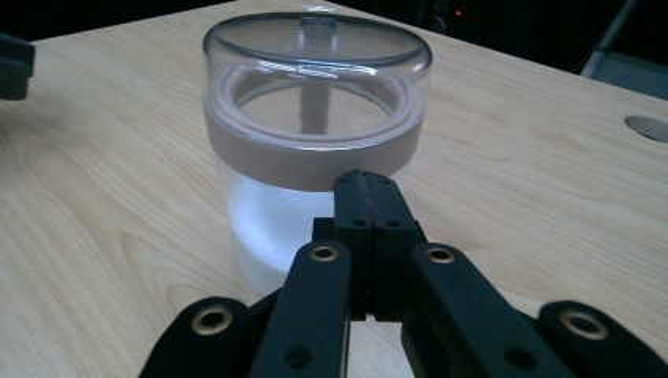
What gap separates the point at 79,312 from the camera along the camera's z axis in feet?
0.491

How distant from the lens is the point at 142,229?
0.187 m

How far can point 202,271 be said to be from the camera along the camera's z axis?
16.9 centimetres

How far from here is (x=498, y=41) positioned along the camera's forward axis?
1.402 meters

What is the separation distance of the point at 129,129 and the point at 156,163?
2.00 inches

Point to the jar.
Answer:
(315, 158)

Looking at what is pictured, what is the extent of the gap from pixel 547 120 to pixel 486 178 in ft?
0.412

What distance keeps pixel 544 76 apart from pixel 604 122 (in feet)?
0.319

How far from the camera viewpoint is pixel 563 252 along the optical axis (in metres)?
0.195

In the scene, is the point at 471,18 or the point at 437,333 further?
the point at 471,18

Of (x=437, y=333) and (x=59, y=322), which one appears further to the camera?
(x=59, y=322)

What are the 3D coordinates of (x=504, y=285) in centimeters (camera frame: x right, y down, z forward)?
(8.8, 5.0, 17.6)

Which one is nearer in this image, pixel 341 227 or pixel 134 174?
pixel 341 227

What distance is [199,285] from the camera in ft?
0.536

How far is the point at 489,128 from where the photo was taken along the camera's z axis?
0.961 ft

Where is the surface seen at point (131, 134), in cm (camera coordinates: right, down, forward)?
(-14.9, -4.0, 25.1)

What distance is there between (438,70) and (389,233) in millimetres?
349

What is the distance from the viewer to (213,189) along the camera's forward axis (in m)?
0.214
